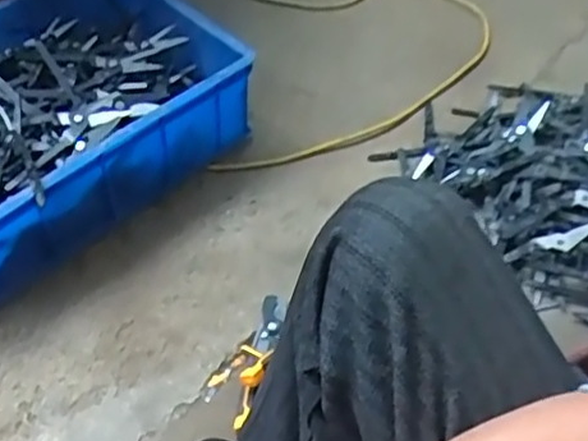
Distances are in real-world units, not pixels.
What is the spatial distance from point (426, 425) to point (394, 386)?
0.027 metres

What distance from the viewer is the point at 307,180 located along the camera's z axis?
1.028 metres

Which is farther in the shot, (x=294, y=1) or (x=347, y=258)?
(x=294, y=1)

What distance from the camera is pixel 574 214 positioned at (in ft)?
3.166

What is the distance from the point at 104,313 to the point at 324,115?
1.647 ft

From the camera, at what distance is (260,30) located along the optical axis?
113.6cm

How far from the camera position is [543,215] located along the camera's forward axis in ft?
3.165

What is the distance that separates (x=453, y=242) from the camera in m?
0.394

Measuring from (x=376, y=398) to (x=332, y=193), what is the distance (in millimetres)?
634

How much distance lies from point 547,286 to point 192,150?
0.498m

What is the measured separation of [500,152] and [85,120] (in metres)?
0.557

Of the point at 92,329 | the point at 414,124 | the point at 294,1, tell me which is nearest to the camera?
the point at 92,329

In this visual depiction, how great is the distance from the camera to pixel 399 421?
15.49 inches

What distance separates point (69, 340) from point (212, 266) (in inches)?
8.05

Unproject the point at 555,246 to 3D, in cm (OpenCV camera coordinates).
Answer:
(33.4, 3.4, 93.9)

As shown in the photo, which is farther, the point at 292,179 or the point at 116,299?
the point at 292,179

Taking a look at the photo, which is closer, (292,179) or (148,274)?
(148,274)

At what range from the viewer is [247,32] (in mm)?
1147

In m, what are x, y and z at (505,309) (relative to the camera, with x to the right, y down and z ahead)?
(0.116, 0.050, 0.400)

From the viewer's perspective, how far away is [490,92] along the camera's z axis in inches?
43.20

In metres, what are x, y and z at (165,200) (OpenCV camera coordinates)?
(-0.176, -0.028, 0.973)

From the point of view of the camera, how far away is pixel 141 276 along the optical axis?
91.7cm

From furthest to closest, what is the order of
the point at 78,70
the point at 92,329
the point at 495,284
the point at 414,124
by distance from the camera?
the point at 414,124 → the point at 78,70 → the point at 92,329 → the point at 495,284
